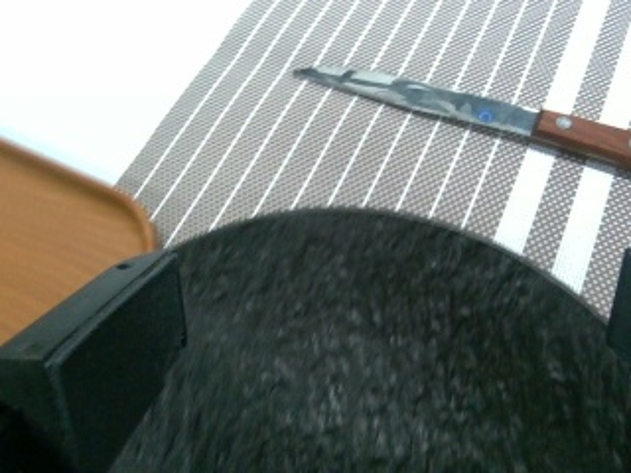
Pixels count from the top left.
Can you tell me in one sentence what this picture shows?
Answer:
A close-up from a gripper's camera shows a large dark, speckled round surface in front of a striped woven mat with a knife lying on it, and part of an orange-brown object with a rounded corner at the left.
I need to know which of the point near x=401, y=355 and point x=249, y=115 is farther from the camera. Return JSON.
Answer:
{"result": "point x=249, y=115"}
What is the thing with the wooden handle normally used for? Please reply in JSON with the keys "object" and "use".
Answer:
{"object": "knife", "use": "cutting and slicing food"}
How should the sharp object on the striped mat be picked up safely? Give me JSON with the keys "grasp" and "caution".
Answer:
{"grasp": "hold it firmly by the wooden handle", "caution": "keep clear of the blade's edge and tip, and point it away from people"}
